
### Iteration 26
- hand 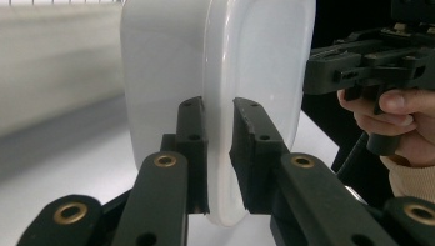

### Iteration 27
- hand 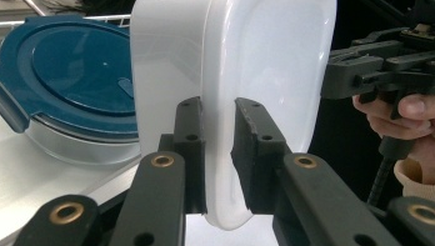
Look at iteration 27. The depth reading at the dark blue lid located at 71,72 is 204mm.
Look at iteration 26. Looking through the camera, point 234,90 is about 125mm away.
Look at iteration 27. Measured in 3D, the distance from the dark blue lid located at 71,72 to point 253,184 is 181mm.
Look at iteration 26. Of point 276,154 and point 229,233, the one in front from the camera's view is point 276,154.
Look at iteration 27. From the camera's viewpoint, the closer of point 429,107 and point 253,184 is point 253,184.
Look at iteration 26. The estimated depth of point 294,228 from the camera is 74mm.
